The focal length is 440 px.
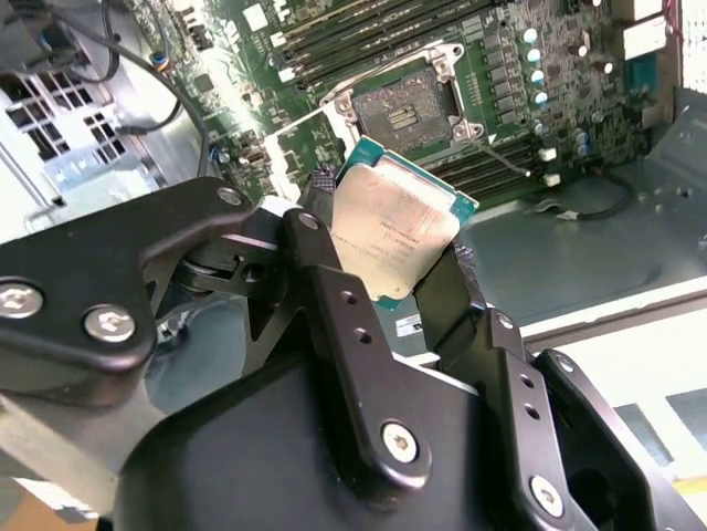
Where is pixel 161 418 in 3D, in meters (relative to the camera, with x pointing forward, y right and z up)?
(0.065, -0.028, -0.023)

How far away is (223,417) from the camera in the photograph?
60 millimetres

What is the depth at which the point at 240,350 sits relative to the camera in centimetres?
32.1

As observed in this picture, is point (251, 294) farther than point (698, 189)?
No

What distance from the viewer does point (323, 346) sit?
0.253ft

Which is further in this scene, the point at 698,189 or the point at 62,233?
the point at 698,189

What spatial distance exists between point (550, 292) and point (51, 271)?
9.65 inches

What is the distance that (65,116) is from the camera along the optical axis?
0.941ft

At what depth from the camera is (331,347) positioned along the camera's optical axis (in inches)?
2.92

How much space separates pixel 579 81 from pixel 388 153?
9.20 inches

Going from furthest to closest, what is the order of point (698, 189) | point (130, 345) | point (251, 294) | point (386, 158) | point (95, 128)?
point (95, 128)
point (698, 189)
point (386, 158)
point (251, 294)
point (130, 345)

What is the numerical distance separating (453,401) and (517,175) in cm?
28.1

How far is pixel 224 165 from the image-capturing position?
0.34 m

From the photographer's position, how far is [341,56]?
290 mm

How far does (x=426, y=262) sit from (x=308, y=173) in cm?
20.6

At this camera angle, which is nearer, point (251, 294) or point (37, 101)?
point (251, 294)

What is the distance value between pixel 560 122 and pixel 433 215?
0.23 m

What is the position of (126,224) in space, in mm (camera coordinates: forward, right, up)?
(81, -42, 7)

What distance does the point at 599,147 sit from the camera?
31.8 cm

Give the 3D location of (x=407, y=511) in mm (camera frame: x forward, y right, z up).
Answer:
(61, 8, -35)

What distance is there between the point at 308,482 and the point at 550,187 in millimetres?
329

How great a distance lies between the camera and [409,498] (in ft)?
0.20

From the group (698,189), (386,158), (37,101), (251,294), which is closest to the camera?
(251,294)
